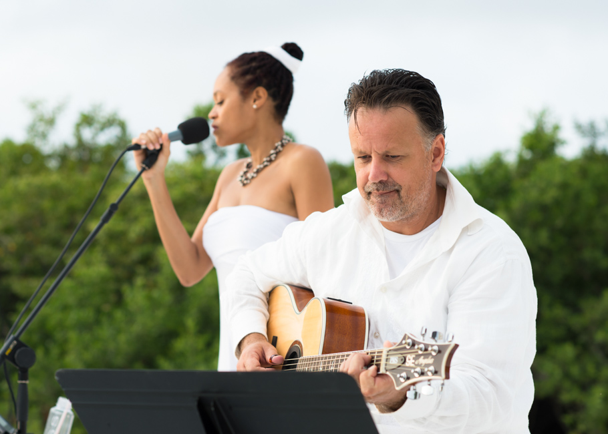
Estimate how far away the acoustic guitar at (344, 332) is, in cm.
487.9
